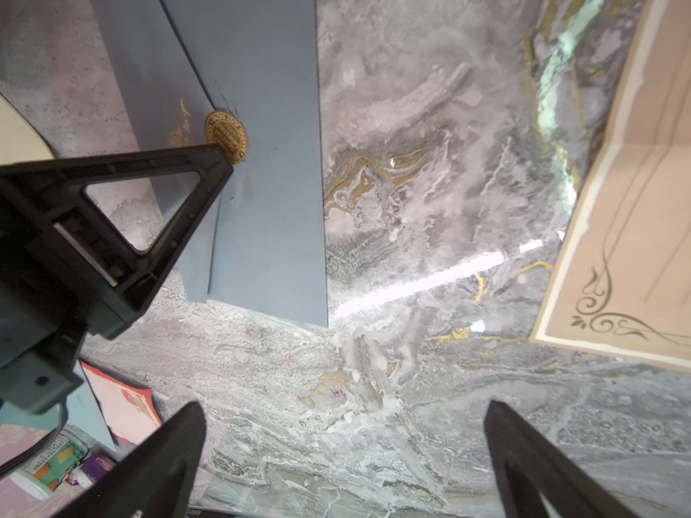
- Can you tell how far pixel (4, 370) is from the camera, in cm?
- 8.4 centimetres.
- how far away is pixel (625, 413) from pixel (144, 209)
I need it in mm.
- 306 millimetres.
